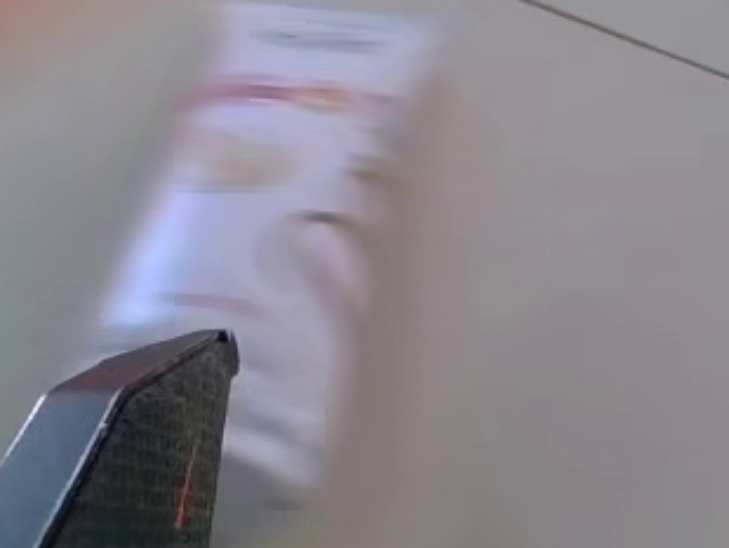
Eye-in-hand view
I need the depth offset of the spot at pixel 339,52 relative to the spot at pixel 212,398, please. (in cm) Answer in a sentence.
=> With the spot at pixel 212,398 set to zero depth, the spot at pixel 339,52 sits at 13.7 cm.
